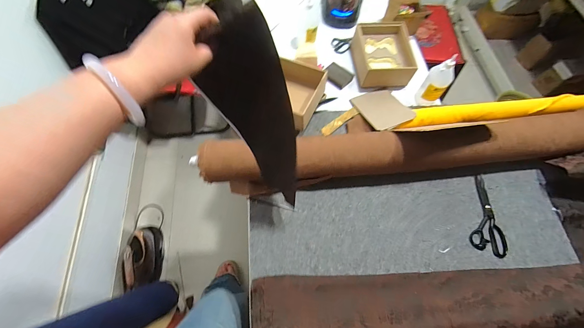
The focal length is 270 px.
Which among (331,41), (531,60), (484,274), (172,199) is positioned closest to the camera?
(484,274)

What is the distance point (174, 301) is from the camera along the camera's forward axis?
1.298m

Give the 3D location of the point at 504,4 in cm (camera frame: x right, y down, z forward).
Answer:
(133.7, -99.9, 170.3)

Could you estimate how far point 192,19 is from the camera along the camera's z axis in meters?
0.348

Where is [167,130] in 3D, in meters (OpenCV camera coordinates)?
(-0.772, -0.208, 1.685)

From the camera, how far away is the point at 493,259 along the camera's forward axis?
0.759m

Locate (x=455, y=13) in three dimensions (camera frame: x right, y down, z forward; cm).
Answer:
(117.0, -108.3, 194.7)

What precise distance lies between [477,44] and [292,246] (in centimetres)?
204.7

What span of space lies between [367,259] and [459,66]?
124.0cm

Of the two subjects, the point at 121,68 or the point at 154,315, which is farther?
the point at 154,315

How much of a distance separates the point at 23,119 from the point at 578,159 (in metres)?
1.215

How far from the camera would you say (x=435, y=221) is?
0.791m

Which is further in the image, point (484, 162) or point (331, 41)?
point (331, 41)

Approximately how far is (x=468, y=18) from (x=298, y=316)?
7.324ft

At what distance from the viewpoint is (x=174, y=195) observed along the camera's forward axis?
5.178ft

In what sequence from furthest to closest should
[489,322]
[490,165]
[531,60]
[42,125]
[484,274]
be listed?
[531,60] > [490,165] > [484,274] > [489,322] > [42,125]

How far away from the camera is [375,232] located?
78.5 centimetres

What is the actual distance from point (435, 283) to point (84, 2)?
5.206 feet

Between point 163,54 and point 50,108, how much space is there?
0.130 metres

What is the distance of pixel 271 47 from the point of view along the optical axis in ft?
1.415

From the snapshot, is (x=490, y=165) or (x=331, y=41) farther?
(x=331, y=41)

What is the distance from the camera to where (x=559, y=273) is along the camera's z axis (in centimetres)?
74.3

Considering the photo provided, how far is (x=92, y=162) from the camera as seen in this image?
3.859 ft
